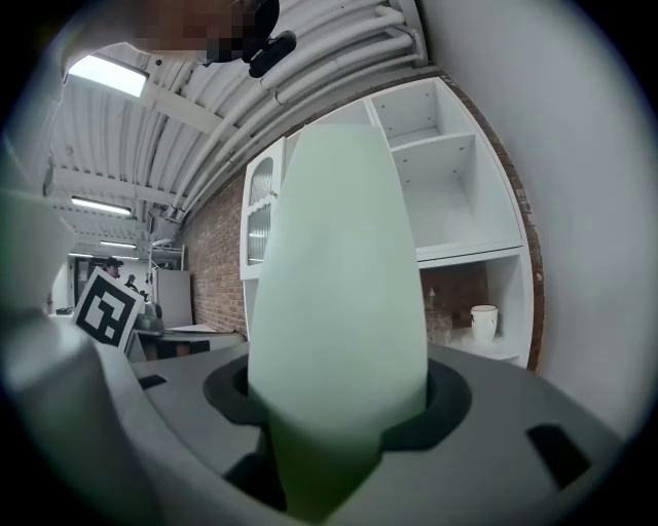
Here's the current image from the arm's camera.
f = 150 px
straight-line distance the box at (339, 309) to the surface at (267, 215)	25 inches
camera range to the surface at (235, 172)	58 inches
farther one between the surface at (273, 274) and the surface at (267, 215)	The surface at (267, 215)
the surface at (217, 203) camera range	64 inches
